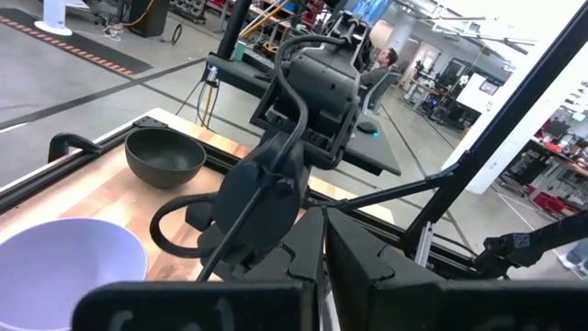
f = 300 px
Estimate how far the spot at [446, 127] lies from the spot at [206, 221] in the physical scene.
about 5.51 meters
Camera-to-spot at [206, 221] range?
about 0.32 meters
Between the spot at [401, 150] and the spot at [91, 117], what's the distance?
about 3.20 meters
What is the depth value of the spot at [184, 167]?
about 0.65 meters
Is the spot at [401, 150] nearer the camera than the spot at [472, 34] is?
yes
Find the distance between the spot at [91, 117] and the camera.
about 2.14 meters
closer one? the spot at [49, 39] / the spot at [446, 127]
the spot at [49, 39]
